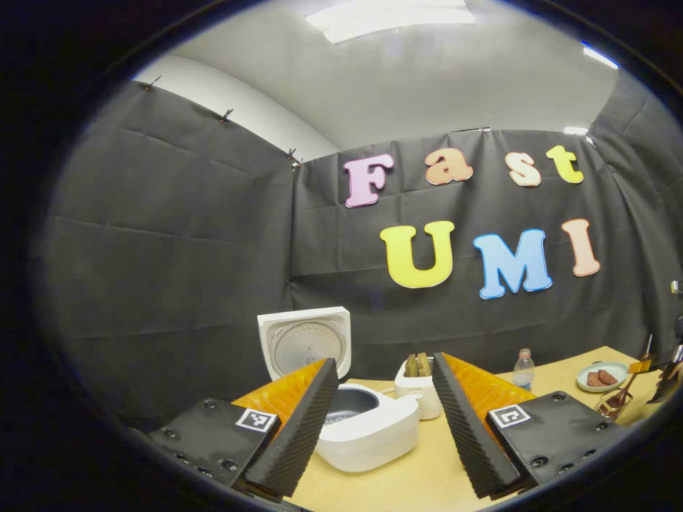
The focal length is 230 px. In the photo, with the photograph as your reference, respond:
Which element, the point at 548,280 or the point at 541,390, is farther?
the point at 548,280

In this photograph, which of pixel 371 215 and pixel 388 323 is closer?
pixel 388 323

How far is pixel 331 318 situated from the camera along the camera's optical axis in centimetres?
59.1

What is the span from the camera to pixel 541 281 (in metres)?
0.71

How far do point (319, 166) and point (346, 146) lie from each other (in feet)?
7.03

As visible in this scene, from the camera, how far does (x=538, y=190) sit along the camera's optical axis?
0.78 m

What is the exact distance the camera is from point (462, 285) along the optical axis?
2.888ft

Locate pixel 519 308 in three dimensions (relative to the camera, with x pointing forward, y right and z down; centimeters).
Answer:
(73.9, 76.6, 26.8)

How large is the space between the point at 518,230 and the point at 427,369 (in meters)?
0.81

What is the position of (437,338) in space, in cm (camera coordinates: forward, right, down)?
(87.5, 41.0, 42.1)

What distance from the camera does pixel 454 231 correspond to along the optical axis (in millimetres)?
947

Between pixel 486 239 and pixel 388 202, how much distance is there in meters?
0.54

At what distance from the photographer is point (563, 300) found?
2.089 ft

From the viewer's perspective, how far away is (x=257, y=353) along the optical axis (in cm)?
98.1

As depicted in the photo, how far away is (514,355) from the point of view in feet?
2.29

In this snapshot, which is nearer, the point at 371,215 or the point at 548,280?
the point at 548,280

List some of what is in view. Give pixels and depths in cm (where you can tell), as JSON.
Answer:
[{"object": "open rice cooker", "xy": [364, 427]}, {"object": "toaster", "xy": [419, 395], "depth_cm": 52.4}, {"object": "bench", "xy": [414, 476]}]

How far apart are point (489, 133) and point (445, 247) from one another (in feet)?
2.94
